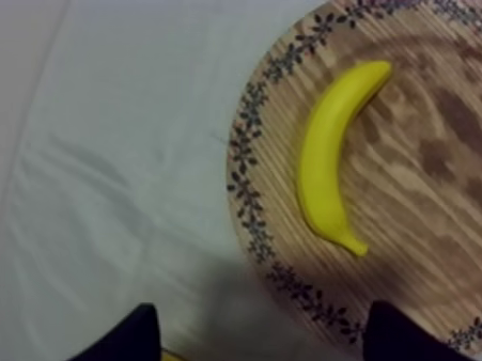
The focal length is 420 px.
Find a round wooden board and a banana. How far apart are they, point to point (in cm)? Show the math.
Round wooden board: pixel (477, 160), depth ≈ 30.5 cm
Banana: pixel (329, 158), depth ≈ 32.5 cm
Gap in the image plane ≈ 12.5 cm
Depth gap = 32.5 − 30.5 = 2.0 cm
Total distance = √(gap in the image plane² + depth gap²) = √(12.5² + 2.0²) = 12.7 cm
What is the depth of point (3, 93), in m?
0.379
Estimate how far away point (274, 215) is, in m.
0.360
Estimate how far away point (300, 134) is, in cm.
35.3
